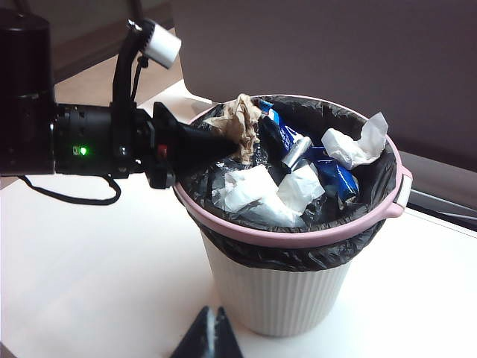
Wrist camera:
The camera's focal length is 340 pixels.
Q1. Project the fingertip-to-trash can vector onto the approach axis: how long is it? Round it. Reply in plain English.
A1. The approach depth from the fingertips to the trash can is about 0.19 metres.

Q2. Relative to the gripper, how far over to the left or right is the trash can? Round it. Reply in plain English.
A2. In the left-right direction, the trash can is displaced from the claw by 0.04 metres right.

